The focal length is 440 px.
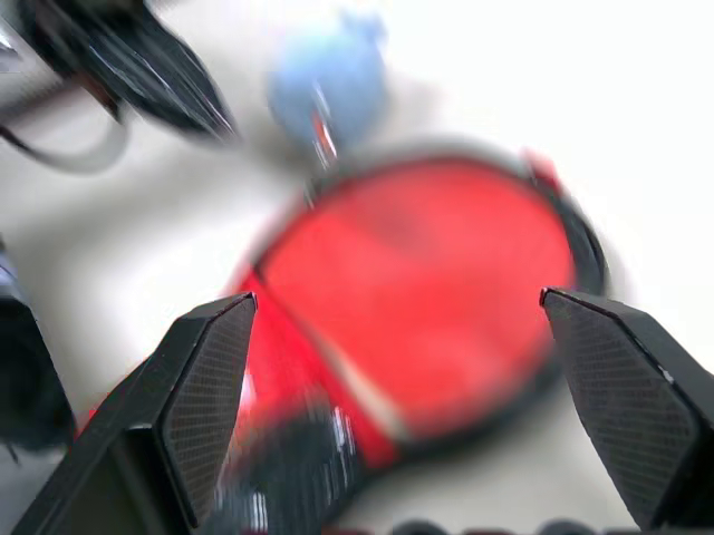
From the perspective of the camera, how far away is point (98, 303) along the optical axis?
0.877 feet

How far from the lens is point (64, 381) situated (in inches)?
9.66

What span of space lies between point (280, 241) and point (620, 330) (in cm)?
19.9

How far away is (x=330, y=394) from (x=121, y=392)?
0.140 m

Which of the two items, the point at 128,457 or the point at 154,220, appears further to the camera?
the point at 154,220

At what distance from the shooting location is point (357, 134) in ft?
0.943

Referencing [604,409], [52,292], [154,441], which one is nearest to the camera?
[154,441]

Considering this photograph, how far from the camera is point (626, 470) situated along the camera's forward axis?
72 mm

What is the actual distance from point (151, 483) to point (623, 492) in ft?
0.246

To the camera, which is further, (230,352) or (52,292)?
(52,292)

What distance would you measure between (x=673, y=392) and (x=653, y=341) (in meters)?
0.011

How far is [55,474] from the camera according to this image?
0.053m

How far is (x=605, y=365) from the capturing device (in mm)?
78

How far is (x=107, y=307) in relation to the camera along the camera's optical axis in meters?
0.265

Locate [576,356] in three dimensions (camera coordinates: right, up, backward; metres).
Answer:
(0.046, -0.018, -0.090)

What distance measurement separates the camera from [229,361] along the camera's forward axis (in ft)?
0.276

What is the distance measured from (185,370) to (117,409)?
0.010 m

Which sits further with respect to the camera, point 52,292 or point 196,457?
point 52,292

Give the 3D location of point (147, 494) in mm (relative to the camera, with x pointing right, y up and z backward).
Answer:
(-28, -32, -61)

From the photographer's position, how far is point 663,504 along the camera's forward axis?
0.064 metres

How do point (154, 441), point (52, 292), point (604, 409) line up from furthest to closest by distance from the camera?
point (52, 292) > point (604, 409) > point (154, 441)

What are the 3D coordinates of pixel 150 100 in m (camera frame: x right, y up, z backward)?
(-0.079, 0.065, -0.172)

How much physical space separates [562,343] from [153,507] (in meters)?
0.084
